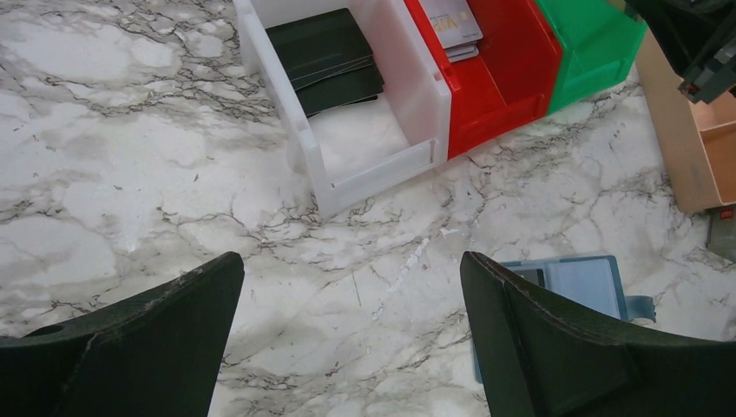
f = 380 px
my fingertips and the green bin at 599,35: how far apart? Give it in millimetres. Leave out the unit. 399
